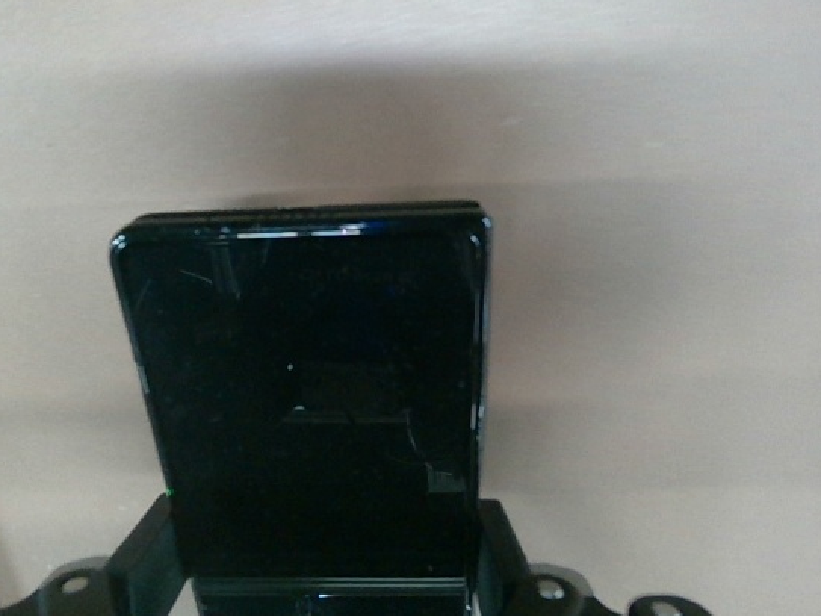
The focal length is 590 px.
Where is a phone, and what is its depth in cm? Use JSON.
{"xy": [307, 341], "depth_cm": 11.5}
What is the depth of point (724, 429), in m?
0.171
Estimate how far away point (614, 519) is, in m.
0.187
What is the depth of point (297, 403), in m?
0.120
